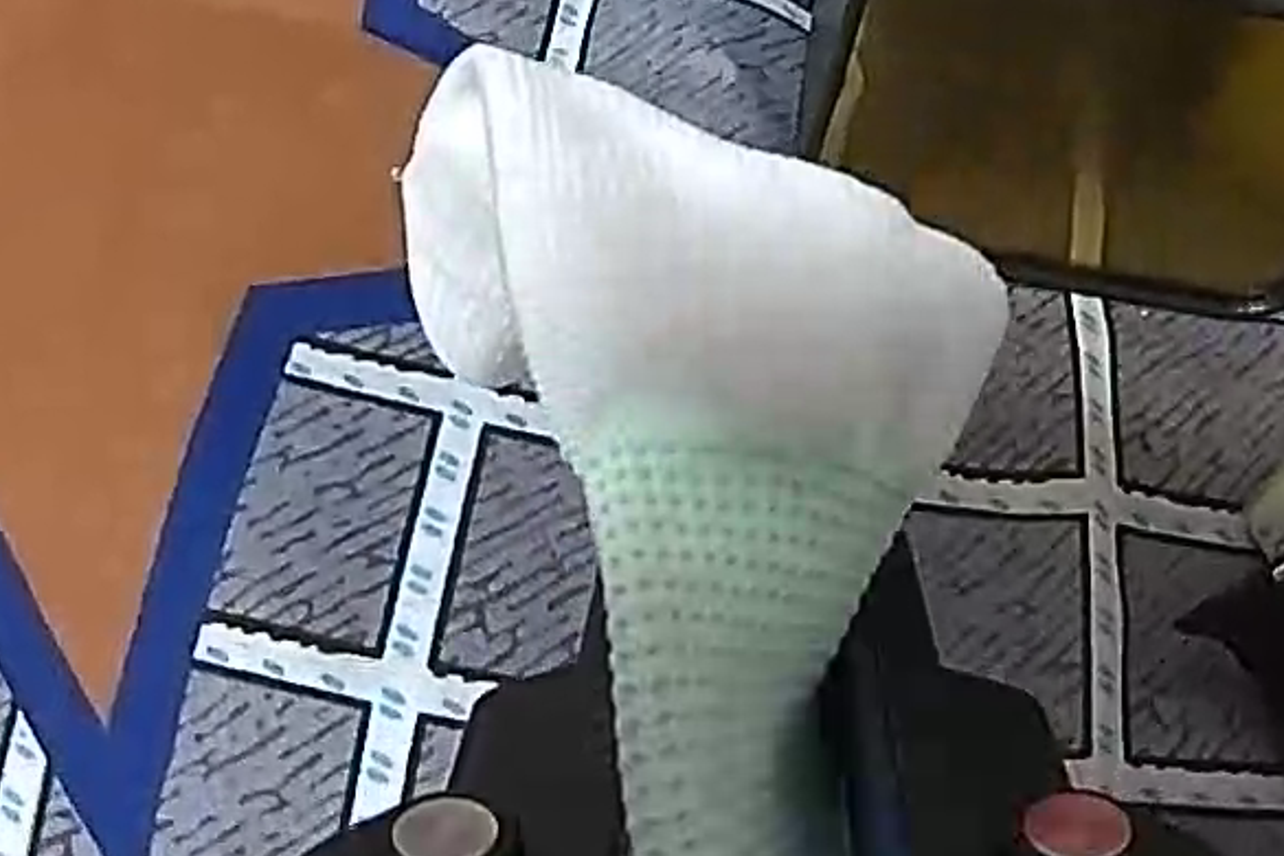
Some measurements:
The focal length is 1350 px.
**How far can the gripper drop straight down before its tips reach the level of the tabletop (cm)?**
3.1

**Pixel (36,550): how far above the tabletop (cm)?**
0.0

